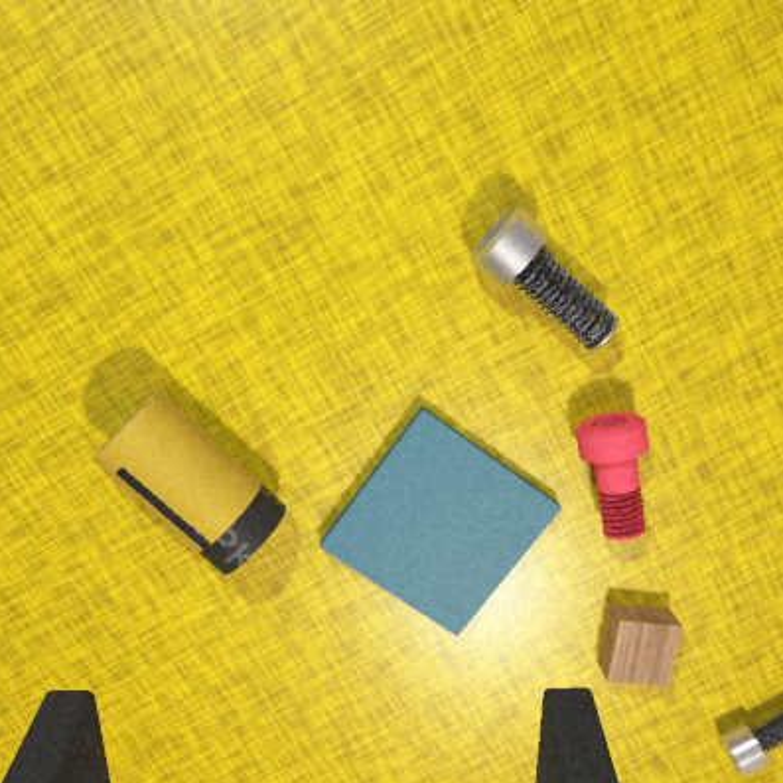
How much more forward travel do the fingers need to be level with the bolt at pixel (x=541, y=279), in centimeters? 20.3 cm
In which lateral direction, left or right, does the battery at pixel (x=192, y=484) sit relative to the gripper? Left
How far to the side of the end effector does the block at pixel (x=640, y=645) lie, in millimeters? Right: 105 mm
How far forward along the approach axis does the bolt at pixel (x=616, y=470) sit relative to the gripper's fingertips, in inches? 7.6 in
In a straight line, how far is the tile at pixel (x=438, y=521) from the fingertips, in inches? 8.5 in
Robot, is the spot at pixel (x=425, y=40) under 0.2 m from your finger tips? No
